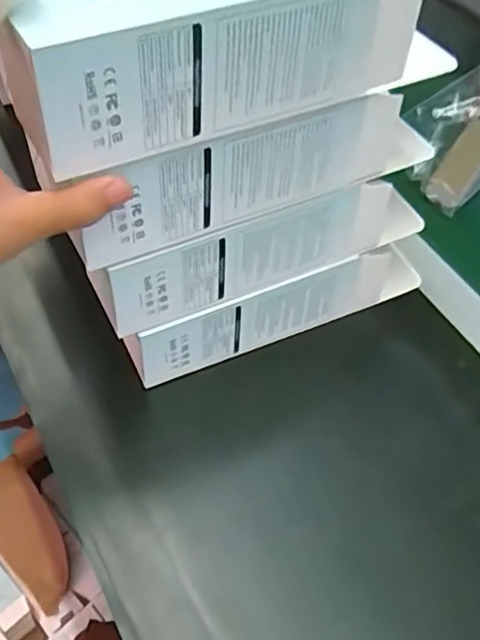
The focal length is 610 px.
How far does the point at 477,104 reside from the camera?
1.886 ft

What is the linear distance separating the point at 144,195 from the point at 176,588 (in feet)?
0.71

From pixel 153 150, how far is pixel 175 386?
187 millimetres

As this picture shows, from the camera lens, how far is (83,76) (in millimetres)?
234

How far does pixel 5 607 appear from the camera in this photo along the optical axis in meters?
0.93

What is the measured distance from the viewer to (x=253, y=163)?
31.9cm

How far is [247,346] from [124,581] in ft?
0.58

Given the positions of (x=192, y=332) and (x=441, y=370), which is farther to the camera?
(x=441, y=370)

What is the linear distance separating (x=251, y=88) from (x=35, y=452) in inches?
34.78

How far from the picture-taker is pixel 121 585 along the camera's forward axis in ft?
1.09

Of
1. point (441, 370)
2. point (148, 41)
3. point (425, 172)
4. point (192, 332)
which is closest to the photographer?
point (148, 41)

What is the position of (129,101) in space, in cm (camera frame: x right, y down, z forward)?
(-4.6, -8.9, 25.2)

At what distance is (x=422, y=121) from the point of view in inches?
22.61

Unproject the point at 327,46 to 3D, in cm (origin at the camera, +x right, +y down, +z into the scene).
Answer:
(4.0, -12.5, 29.2)

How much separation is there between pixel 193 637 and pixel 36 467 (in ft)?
2.55

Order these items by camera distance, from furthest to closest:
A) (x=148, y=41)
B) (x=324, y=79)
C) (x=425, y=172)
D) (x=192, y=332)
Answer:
(x=425, y=172) → (x=192, y=332) → (x=324, y=79) → (x=148, y=41)

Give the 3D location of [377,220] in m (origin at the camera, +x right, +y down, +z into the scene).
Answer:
(0.089, -0.065, 0.408)

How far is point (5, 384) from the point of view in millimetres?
1261

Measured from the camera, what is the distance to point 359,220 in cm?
39.8

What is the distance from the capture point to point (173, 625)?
0.33 meters

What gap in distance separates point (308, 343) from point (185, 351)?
0.319 ft

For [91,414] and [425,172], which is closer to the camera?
[91,414]

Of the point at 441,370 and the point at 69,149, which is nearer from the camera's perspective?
the point at 69,149
